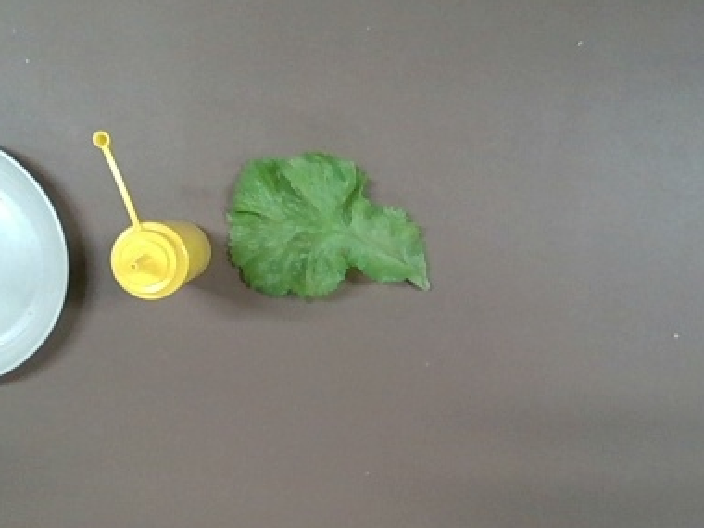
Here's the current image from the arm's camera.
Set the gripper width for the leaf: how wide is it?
~14cm

